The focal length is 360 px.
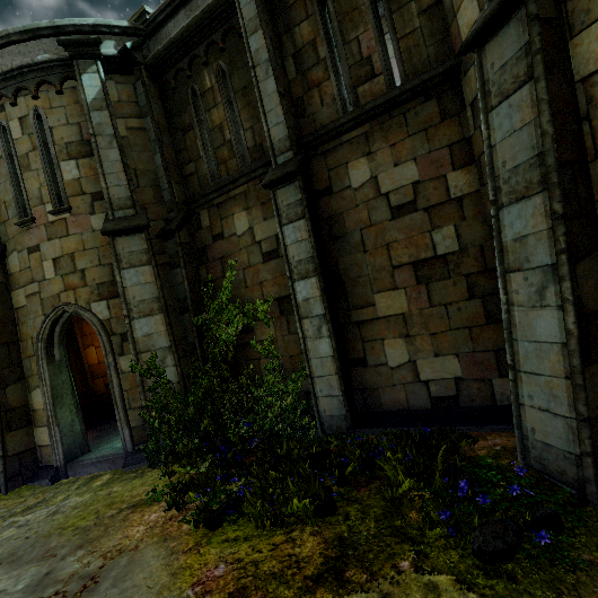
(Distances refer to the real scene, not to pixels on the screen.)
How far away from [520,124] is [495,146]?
39 centimetres

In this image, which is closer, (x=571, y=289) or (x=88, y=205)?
(x=571, y=289)

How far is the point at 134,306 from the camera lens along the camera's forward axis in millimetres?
8289

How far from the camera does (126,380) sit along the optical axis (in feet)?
28.4

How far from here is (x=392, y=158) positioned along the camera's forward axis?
21.6 ft

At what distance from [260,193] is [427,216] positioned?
12.5 feet

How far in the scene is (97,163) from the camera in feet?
28.7

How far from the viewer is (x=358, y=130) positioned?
694cm

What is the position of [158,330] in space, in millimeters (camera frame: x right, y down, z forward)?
(-3172, 715, 8289)

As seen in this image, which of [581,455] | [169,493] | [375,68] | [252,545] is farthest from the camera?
[375,68]

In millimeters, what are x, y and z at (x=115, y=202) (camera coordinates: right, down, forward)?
(-4337, -2279, 8789)

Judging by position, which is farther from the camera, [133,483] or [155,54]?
[155,54]

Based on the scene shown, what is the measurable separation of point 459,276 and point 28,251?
9.93 metres

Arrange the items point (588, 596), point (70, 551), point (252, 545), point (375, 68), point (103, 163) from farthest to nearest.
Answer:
1. point (103, 163)
2. point (375, 68)
3. point (70, 551)
4. point (252, 545)
5. point (588, 596)

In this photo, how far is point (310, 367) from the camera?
706cm

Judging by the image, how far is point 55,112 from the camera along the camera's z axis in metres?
9.05

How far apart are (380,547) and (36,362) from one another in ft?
29.6

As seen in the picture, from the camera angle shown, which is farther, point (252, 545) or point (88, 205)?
point (88, 205)

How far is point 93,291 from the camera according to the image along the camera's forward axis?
884 cm

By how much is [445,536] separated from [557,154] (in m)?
4.09

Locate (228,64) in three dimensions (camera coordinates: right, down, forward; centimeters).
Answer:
(-159, -532, 842)

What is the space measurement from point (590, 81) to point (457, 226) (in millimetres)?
2531

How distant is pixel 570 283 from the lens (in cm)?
354
